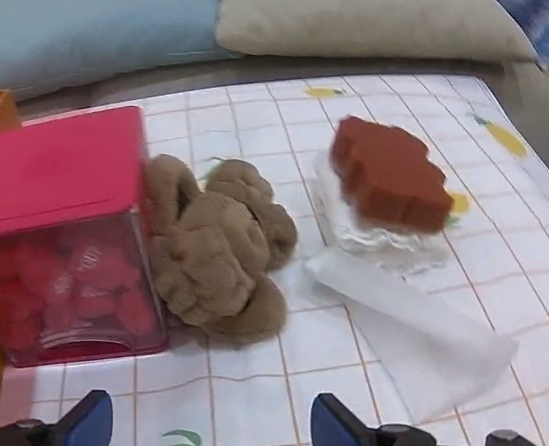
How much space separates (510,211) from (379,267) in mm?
153

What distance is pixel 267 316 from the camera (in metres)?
0.31

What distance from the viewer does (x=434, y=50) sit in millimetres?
634

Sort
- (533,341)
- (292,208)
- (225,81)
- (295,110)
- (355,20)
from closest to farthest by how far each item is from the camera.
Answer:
(533,341), (292,208), (295,110), (355,20), (225,81)

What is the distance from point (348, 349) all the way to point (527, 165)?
33.5 cm

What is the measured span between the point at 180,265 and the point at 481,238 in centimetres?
24.9

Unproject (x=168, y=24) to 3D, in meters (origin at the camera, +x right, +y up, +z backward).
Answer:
(-0.130, 0.261, -0.612)

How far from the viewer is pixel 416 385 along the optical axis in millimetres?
291

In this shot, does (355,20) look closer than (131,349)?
No

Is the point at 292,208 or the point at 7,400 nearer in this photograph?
the point at 7,400

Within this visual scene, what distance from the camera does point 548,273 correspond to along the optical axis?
358mm

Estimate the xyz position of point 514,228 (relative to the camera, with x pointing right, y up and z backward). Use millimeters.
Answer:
(205, 0, -397)

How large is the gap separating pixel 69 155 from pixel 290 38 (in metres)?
0.40

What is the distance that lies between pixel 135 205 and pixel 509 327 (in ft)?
0.85

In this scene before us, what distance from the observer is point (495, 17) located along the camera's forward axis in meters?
0.63

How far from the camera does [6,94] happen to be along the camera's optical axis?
372 millimetres

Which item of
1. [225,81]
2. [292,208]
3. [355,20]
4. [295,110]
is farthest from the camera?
[225,81]

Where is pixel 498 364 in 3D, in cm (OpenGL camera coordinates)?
(14.9, -8.7, -29.9)

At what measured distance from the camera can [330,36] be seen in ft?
1.99

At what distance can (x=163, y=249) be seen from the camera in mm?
283

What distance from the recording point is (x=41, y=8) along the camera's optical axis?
2.064 ft

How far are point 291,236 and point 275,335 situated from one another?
0.07m

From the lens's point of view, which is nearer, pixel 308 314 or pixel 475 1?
pixel 308 314
